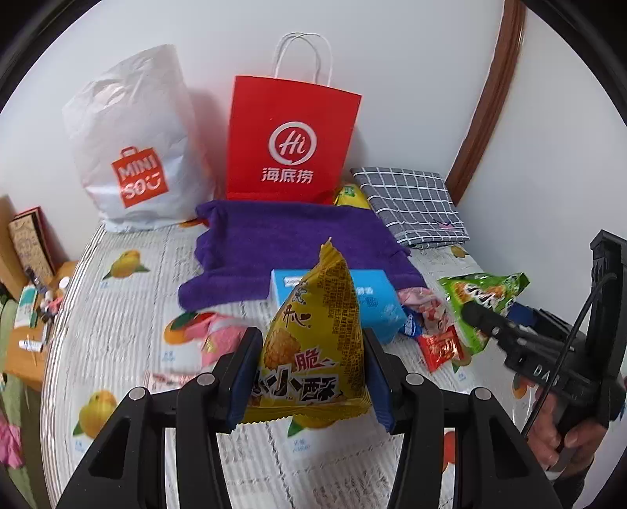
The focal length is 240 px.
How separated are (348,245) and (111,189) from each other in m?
0.448

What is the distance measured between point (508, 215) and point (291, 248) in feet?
2.129

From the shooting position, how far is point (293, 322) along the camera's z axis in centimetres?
8.9

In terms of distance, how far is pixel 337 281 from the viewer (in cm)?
8.9

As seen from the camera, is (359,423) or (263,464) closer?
(263,464)

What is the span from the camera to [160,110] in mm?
235

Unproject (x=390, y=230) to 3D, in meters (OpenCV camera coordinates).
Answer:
(0.168, -0.085, 0.472)

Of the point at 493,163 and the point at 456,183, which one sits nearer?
the point at 493,163

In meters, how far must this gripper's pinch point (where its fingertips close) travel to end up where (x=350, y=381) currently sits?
0.046

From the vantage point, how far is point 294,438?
19.7cm

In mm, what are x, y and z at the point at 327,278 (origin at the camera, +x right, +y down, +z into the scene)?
(7, 2, 88)

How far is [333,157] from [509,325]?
408mm

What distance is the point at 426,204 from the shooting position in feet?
1.943

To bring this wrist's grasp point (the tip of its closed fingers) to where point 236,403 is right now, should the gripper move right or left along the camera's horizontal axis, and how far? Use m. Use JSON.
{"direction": "left", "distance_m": 0.024}

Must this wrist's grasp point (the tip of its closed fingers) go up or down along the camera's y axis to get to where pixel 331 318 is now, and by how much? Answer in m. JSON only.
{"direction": "up", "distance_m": 0.017}

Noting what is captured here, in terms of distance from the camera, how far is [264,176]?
1.374 ft

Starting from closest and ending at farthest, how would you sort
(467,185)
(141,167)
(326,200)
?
(141,167)
(326,200)
(467,185)

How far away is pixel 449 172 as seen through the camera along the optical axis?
0.659 meters

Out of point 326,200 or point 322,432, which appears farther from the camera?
point 326,200

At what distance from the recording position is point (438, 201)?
0.616 metres

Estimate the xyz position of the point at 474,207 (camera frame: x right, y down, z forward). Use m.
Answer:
(0.544, -0.211, 0.637)

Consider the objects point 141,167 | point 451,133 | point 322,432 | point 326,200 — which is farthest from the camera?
point 451,133

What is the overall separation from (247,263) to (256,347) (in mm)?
274

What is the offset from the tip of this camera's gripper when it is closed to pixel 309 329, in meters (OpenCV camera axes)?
(0.000, -0.013, -0.042)

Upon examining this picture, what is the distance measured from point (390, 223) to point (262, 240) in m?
0.263

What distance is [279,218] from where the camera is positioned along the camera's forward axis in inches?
18.10

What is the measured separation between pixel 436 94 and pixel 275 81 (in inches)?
18.05
